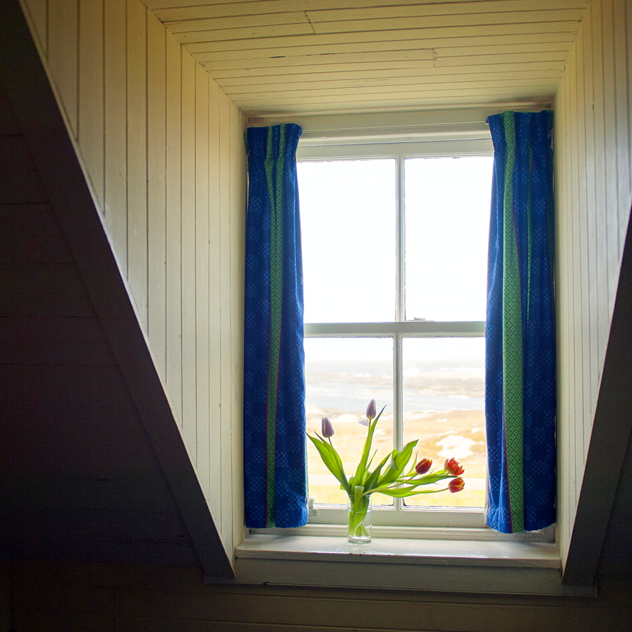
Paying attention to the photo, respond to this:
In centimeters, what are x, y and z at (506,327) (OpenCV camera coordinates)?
(63, 4, 196)

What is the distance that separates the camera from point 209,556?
193cm

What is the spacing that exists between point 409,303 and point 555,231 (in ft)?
1.81

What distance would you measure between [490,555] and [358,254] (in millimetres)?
1132

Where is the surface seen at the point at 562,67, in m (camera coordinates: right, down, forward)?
(0.74, -0.74, 1.76)

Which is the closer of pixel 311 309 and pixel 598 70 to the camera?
pixel 598 70

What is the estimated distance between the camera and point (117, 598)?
6.97ft

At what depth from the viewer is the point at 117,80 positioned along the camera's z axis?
1.23 m

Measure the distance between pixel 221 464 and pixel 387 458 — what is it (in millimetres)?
587

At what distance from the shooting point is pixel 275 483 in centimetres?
208

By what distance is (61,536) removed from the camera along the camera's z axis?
6.54 feet

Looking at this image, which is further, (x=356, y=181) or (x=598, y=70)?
(x=356, y=181)

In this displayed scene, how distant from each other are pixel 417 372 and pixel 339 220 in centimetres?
64

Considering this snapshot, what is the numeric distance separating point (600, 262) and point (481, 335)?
0.77 m

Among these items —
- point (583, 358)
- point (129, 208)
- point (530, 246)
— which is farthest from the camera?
point (530, 246)

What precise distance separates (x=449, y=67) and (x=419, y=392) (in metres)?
1.10

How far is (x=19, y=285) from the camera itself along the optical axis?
1.23 m

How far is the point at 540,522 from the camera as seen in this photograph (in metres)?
1.96

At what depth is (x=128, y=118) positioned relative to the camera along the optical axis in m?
1.28

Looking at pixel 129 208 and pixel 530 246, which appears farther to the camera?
pixel 530 246

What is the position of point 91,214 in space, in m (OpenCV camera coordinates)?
(-0.42, -0.19, 1.10)

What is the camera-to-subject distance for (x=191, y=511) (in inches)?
69.9

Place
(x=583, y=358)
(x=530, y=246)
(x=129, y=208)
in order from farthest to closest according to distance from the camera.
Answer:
(x=530, y=246) > (x=583, y=358) > (x=129, y=208)
